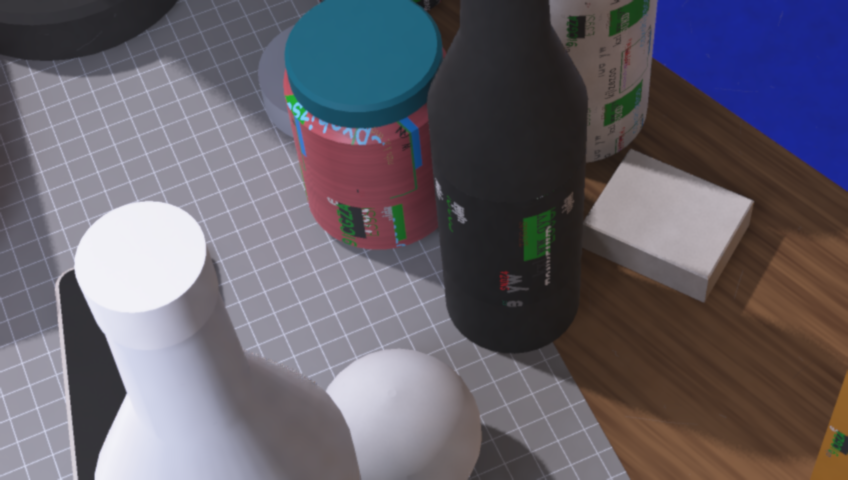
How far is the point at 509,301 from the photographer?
25.22 inches

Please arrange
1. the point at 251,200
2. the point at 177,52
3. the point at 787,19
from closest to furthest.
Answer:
the point at 251,200 < the point at 177,52 < the point at 787,19

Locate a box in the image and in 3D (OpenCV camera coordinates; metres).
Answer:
(667, 224), at (0.107, -0.007, 0.686)

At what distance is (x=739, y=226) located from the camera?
2.246 feet

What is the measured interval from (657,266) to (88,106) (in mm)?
292

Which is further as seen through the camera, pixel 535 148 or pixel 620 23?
pixel 620 23

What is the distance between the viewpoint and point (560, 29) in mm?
648

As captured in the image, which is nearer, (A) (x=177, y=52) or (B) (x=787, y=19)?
(A) (x=177, y=52)

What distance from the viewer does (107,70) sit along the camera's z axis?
781mm

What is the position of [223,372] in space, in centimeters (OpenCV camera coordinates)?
(-4.9, 3.3, 38.3)

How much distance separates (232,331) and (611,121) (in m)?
0.354

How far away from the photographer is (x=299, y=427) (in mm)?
423

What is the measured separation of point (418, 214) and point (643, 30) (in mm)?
126

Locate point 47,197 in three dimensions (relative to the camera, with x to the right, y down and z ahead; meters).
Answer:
(-0.179, -0.020, 0.739)

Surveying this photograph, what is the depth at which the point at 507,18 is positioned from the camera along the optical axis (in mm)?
518

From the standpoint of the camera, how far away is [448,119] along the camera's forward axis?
22.18 inches

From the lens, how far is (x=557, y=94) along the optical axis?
1.815 feet

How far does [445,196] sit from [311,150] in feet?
0.271
